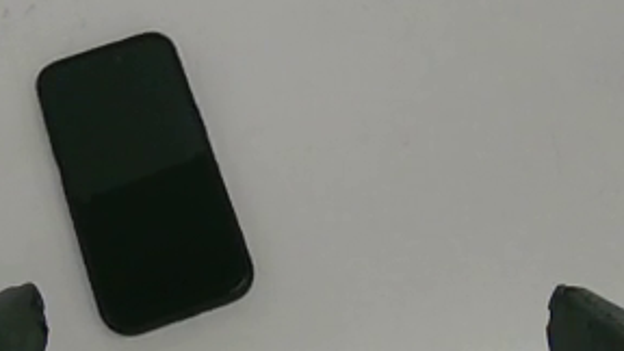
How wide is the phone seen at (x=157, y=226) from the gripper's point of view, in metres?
It's about 0.075 metres across.
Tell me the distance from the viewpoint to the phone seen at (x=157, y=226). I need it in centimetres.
The phone seen at (x=157, y=226) sits about 41.0 centimetres away.
